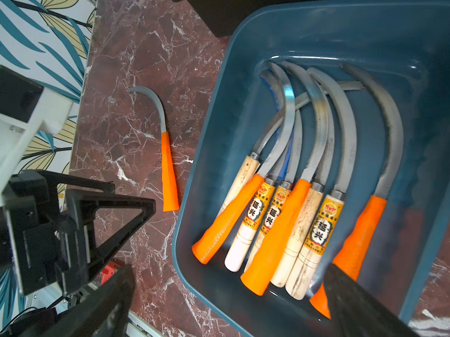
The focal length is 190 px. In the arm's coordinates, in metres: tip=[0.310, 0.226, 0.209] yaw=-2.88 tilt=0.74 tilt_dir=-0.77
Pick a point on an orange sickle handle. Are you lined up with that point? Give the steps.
Orange sickle handle: at (205, 248)
Where the gripper would land if lowered vertically: (282, 228)
Gap right in the image ~ -0.110 m
Gap up in the image ~ -0.033 m
Image right, in the arm's axes = (cos(yaw), sin(yaw)) = (cos(-2.88), sin(-2.88)) = (-0.966, -0.259)
Image up, in the arm's axes = (-sin(yaw), cos(yaw)) = (0.259, -0.966)
Move = gap right * image right + gap up * image up = -0.110 * (-0.966, -0.259) + (-0.033) * (0.259, -0.966) = (0.098, 0.060) m
Goal = tip + move = (0.310, 0.226) + (0.098, 0.060) = (0.408, 0.286) m
Distance to move = sqrt(0.098**2 + 0.060**2) = 0.115 m
Lined up (within 0.02 m)? 0.115 >= 0.02, so no
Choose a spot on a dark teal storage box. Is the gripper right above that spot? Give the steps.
Dark teal storage box: at (428, 46)
Where the gripper would land if lowered vertically: (282, 228)
Gap right in the image ~ 0.154 m
Gap up in the image ~ 0.181 m
Image right, in the arm's axes = (cos(yaw), sin(yaw)) = (cos(-2.88), sin(-2.88)) = (-0.966, -0.259)
Image up, in the arm's axes = (-sin(yaw), cos(yaw)) = (0.259, -0.966)
Move = gap right * image right + gap up * image up = 0.154 * (-0.966, -0.259) + 0.181 * (0.259, -0.966) = (-0.102, -0.215) m
Goal = tip + move = (0.310, 0.226) + (-0.102, -0.215) = (0.208, 0.011) m
Distance to move = sqrt((-0.102)**2 + (-0.215)**2) = 0.238 m
Lined up (within 0.02 m)? 0.238 >= 0.02, so no
